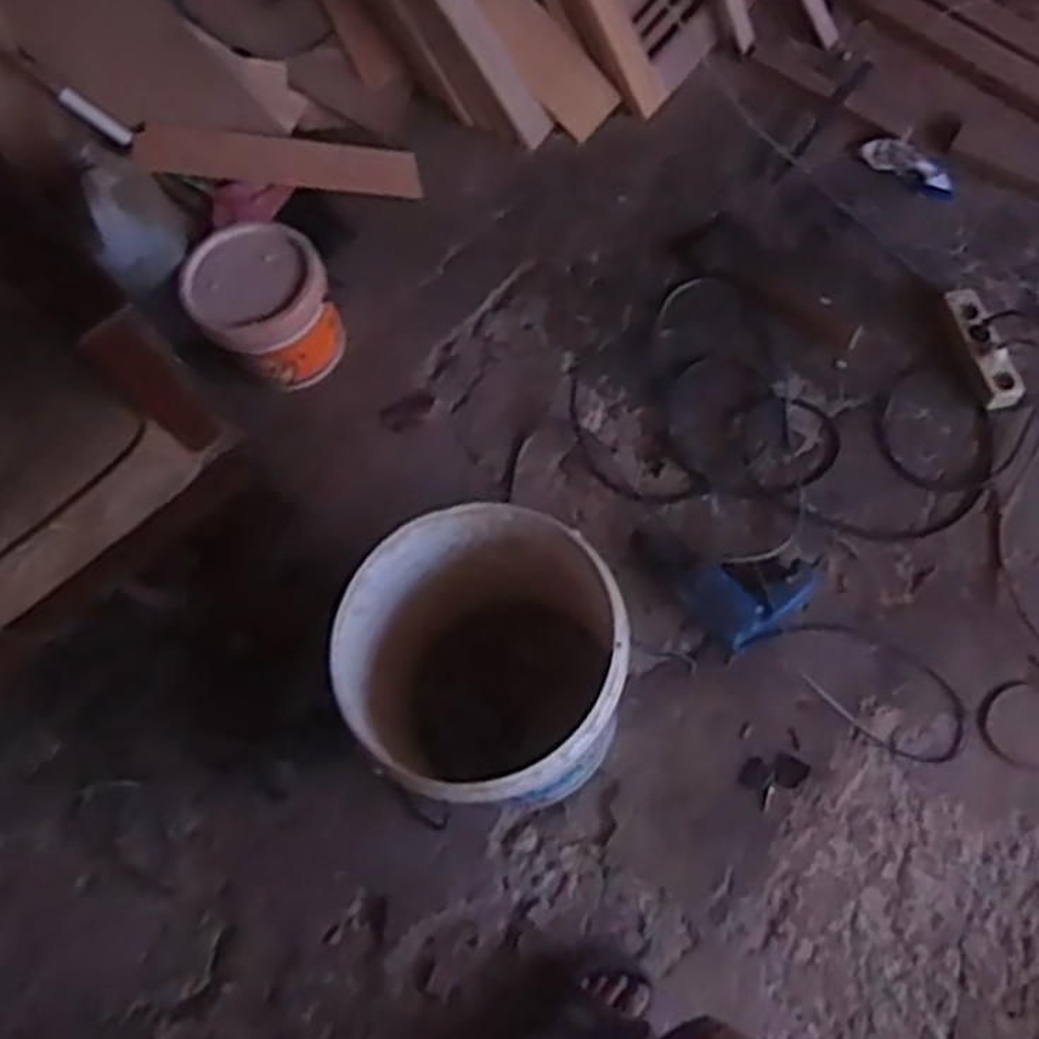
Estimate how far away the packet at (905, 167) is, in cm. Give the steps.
Endpoints: (858, 147), (954, 190)
Physical size ~ 18.0 cm
Apparent size = sqrt((954 - 858)**2 + (190 - 147)**2) = 105 px
Focal length ~ 1000 px
Distance from the camera = focal length * physical size / apparent size = 1000 * 18.0 / 105 = 171.4 cm
